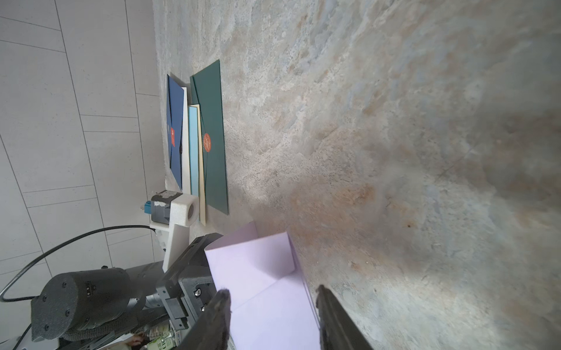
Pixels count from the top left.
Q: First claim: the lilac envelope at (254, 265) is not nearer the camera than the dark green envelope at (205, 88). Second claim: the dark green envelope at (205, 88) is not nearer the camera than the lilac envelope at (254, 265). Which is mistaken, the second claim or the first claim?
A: The first claim.
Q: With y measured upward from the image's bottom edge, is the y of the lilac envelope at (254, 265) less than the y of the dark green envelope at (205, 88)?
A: Yes.
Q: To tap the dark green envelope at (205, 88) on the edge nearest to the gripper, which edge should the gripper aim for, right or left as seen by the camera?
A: Right.
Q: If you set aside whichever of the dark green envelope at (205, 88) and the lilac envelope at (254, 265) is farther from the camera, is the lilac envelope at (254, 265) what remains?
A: Yes.
